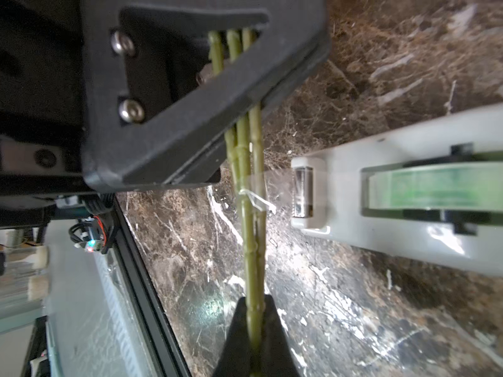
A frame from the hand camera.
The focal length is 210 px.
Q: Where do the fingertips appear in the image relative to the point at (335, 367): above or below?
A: above
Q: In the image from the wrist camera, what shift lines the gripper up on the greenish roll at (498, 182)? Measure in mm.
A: 78 to the right, 59 up
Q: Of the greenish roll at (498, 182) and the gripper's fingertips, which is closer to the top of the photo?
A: the greenish roll at (498, 182)
